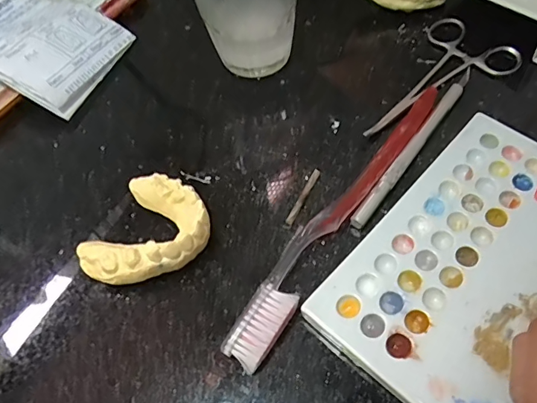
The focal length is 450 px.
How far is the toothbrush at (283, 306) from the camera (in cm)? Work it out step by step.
Edge pixels: (431, 87), (243, 368)
True size parallel to the image plane ≈ 17.3 cm
Size in the image = √((431 - 243)² + (368 - 87)²) = 338 px
Depth = focal length × true size / size in the image = 450 × 17.3 / 338 = 23.0 cm
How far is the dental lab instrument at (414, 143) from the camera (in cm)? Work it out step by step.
Edge pixels: (469, 71), (354, 227)
True size parallel to the image plane ≈ 10.9 cm
Size in the image = √((469 - 354)² + (227 - 71)²) = 194 px
Depth = focal length × true size / size in the image = 450 × 10.9 / 194 = 25.3 cm
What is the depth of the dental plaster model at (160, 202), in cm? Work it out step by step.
Edge pixels: (191, 186), (110, 285)
True size parallel to the image plane ≈ 6.2 cm
Size in the image = √((191 - 110)² + (285 - 186)²) = 128 px
Depth = focal length × true size / size in the image = 450 × 6.2 / 128 = 21.8 cm
